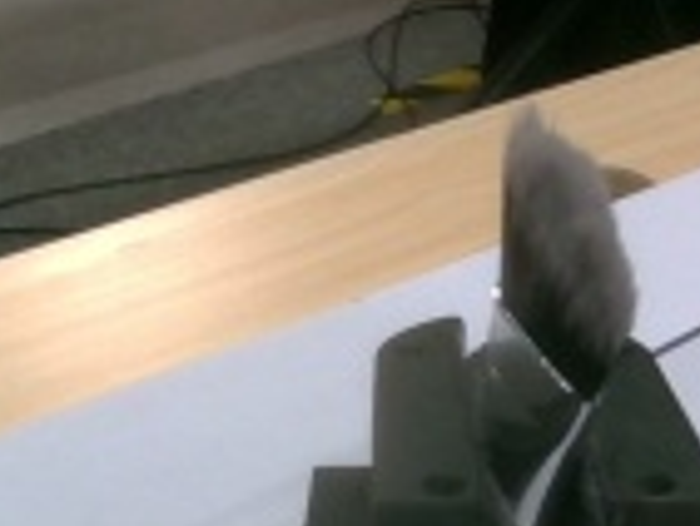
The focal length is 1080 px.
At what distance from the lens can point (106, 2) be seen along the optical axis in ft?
6.06

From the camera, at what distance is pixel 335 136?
171.7cm

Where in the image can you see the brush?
(568, 255)

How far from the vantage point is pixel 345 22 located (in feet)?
6.35

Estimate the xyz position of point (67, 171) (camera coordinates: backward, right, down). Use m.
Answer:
(-1.586, -0.405, -0.129)

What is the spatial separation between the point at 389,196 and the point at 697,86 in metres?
0.20

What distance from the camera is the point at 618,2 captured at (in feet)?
5.02

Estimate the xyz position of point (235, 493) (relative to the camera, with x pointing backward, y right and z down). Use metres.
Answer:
(-0.306, -0.032, 0.066)

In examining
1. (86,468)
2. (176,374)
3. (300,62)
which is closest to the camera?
(86,468)

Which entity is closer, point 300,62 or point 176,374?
point 176,374

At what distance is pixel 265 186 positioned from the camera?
0.46 m

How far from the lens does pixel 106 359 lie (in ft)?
1.23

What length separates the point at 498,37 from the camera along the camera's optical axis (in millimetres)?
1524

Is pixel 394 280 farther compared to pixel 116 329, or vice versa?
pixel 394 280

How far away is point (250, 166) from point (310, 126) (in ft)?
0.49

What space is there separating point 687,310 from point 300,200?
0.534 ft

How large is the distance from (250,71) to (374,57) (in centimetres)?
22.6

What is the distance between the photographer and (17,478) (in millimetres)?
305
